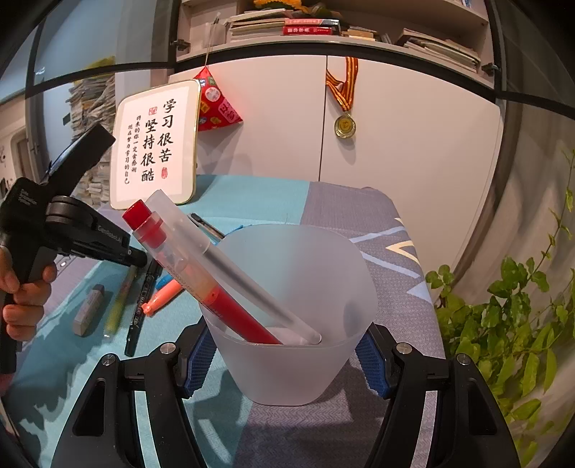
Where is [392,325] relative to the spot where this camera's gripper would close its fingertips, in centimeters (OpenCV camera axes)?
(9.1, 3.2, 3.9)

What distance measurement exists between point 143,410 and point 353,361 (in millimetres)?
159

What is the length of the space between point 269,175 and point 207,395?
0.60 metres

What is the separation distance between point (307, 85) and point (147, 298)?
570mm

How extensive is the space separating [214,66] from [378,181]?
0.59 metres

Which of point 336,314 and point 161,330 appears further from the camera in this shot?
point 161,330

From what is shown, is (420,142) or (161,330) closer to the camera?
(161,330)

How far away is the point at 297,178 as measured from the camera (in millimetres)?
618

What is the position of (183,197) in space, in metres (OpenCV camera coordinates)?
(-0.172, -0.081, 0.339)

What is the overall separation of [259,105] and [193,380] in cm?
62.7

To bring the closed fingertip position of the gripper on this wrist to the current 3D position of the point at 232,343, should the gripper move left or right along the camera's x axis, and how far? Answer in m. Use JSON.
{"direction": "left", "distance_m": 0.020}

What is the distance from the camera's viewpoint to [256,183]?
0.42 m

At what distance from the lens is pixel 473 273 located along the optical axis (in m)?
0.59

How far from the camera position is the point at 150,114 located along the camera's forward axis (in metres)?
0.30

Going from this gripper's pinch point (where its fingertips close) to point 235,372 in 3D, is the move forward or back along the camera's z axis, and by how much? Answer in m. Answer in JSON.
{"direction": "back", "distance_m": 0.037}

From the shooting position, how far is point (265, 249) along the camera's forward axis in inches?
4.61

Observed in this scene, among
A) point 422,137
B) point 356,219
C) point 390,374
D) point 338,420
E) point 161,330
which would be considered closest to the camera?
point 390,374

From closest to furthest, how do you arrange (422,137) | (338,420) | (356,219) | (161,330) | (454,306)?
(338,420) → (161,330) → (356,219) → (454,306) → (422,137)

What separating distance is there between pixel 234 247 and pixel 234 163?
601mm

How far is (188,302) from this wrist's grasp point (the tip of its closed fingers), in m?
0.11

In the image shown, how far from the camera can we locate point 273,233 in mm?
114

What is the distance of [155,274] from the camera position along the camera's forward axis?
20.7 centimetres

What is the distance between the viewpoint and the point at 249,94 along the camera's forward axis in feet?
1.65

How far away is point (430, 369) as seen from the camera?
0.203ft

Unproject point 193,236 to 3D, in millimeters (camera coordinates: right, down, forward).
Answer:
(-29, -3, 66)

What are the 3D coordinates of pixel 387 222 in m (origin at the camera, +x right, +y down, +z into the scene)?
(0.153, -0.036, 0.310)
